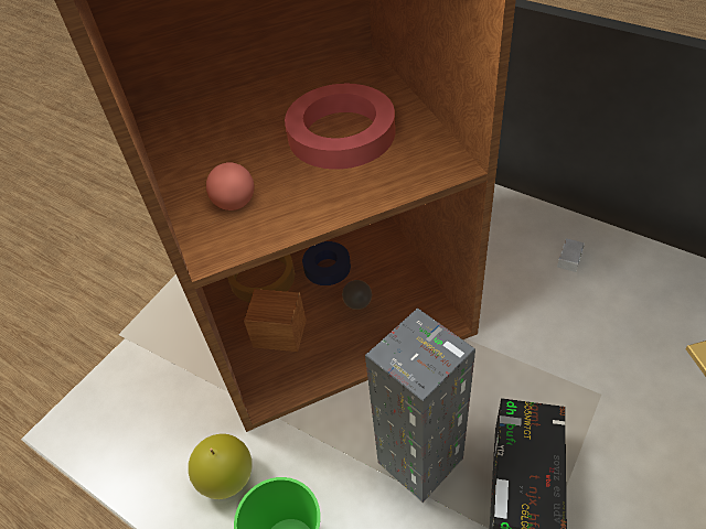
<question>hey which is further back, the ball located at (356, 294) or point (409, 496)</question>
<answer>The more distant is the ball located at (356, 294).</answer>
<question>For this image, determine the depth of the box located at (420, 401). Report lengths in mm.</question>
<answer>Around 539 mm.</answer>
<question>What distance is point (286, 17) from the camera at, in mm?</question>
<answer>Its depth is about 728 mm.</answer>
<question>Estimate the camera's range to point (388, 245). Report lengths in mm.</question>
<answer>942 mm, roughly.</answer>
<question>At what distance from the camera does point (72, 460) appear, in mm?</question>
<answer>About 771 mm.</answer>
<question>I want to know how far point (72, 460) is from the box located at (420, 401). Report lengths in mm.</question>
<answer>roughly 469 mm</answer>
<question>Find the depth of point (156, 442). Report lengths in mm.</question>
<answer>Point (156, 442) sits about 777 mm away.</answer>
